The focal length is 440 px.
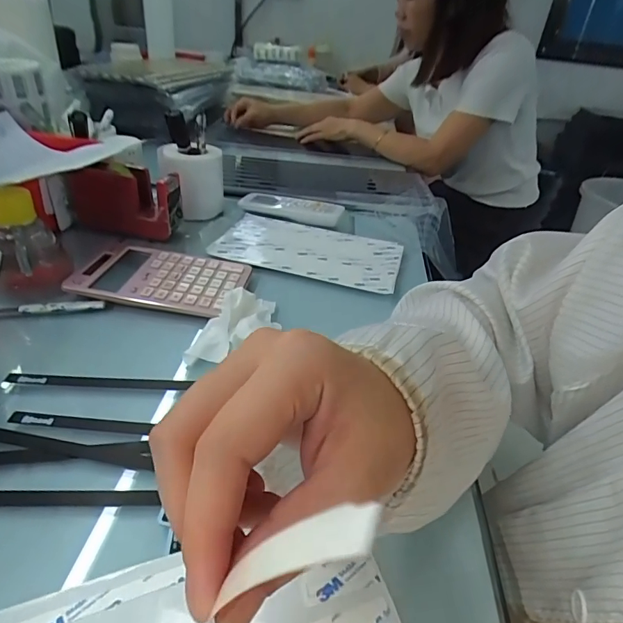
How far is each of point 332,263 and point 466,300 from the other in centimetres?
25.7

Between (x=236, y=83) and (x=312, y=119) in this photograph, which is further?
(x=236, y=83)

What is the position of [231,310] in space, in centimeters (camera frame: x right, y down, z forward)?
(-7.3, -0.1, 40.5)

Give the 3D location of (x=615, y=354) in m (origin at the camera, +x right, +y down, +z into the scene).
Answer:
(0.177, 0.025, 0.257)

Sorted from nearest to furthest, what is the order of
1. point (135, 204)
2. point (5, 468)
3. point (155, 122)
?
1. point (5, 468)
2. point (135, 204)
3. point (155, 122)

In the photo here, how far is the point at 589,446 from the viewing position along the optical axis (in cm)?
26.4

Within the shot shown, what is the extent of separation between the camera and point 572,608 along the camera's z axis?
246 mm

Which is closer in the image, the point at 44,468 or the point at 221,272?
the point at 44,468

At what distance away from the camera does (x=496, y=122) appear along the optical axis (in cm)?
90.8

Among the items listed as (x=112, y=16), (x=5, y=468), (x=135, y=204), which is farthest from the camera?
(x=112, y=16)

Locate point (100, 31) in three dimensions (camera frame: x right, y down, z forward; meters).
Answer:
(-1.032, -1.368, 2.165)

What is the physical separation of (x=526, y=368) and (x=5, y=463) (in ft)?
1.188

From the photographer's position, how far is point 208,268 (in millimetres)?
507

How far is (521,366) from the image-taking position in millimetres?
313

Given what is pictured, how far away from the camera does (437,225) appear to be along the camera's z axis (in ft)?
2.481

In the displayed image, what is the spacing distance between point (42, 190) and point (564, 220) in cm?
202.3

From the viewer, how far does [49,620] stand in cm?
21.6

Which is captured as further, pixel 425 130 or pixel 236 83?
pixel 236 83

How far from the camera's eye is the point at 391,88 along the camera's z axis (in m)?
1.153

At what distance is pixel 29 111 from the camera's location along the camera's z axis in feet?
2.227

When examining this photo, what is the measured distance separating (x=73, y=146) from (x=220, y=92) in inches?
31.91

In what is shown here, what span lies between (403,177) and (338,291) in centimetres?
46.7

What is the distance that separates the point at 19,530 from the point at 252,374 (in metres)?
0.223
